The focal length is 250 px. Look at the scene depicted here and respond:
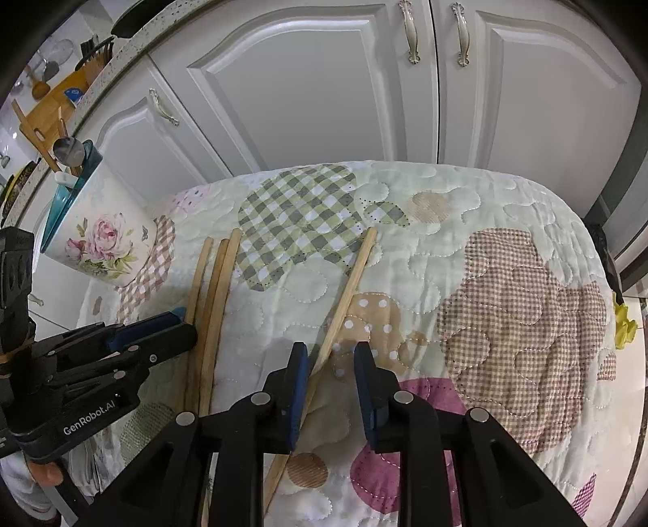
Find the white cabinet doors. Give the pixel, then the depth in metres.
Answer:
[307, 89], 0.304 metres

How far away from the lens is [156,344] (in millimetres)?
122

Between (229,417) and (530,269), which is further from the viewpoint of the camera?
(530,269)

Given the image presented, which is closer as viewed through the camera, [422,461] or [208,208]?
[422,461]

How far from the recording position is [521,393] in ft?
0.29

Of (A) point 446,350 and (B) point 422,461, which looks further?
(A) point 446,350

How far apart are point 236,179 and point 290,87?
23.0cm

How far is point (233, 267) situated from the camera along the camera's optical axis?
0.560ft

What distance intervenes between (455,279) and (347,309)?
0.06m

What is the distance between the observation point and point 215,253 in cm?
18.1

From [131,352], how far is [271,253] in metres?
0.11

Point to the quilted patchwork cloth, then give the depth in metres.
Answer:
[506,251], 0.120 metres

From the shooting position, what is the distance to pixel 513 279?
4.52 inches

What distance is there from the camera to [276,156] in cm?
45.5

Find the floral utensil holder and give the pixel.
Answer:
(101, 243)

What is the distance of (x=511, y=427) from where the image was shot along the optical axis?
8.4cm

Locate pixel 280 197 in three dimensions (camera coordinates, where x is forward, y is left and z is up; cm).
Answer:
(18.6, 3.6, 7.1)

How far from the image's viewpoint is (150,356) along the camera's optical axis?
0.12m

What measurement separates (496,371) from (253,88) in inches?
18.64

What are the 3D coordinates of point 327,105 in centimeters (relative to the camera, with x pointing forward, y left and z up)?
(33.2, 0.0, 29.9)
